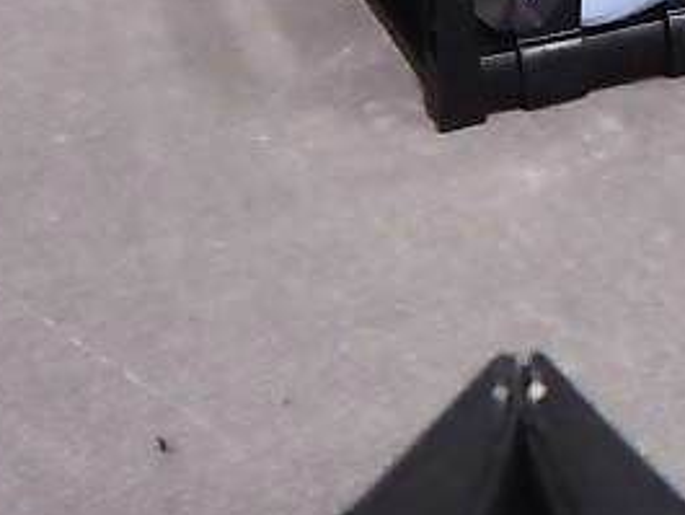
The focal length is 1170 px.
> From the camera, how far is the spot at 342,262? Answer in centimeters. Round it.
About 32 centimeters
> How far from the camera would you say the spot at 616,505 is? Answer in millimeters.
About 94 millimeters
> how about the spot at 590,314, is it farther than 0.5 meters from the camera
Nope
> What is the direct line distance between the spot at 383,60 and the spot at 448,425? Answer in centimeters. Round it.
About 31 centimeters
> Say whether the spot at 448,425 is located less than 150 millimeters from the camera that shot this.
Yep
